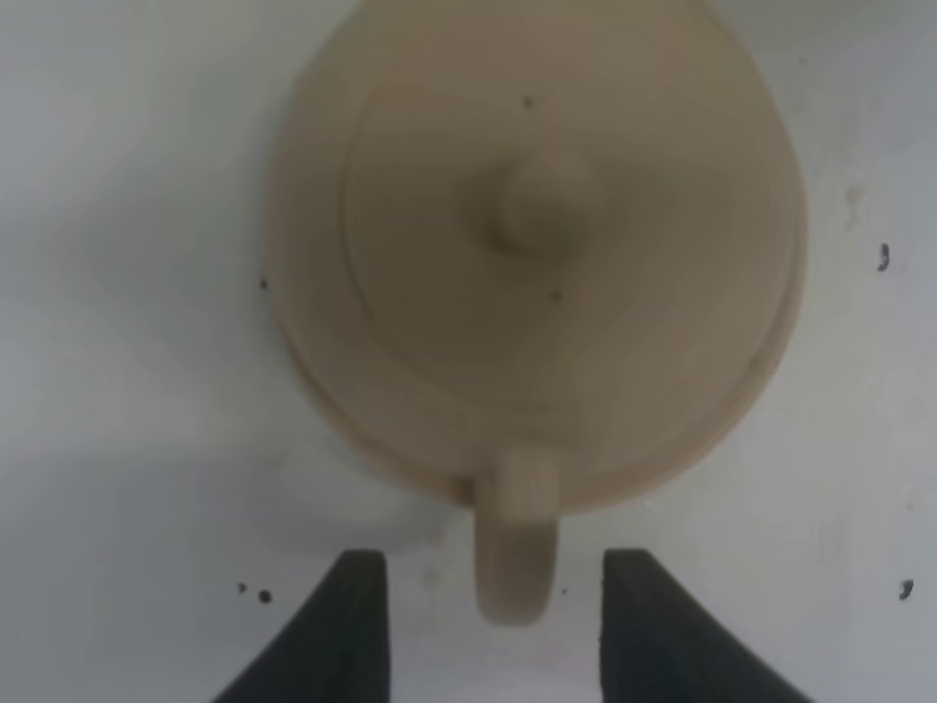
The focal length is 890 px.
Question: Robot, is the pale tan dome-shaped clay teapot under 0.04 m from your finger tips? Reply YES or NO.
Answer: NO

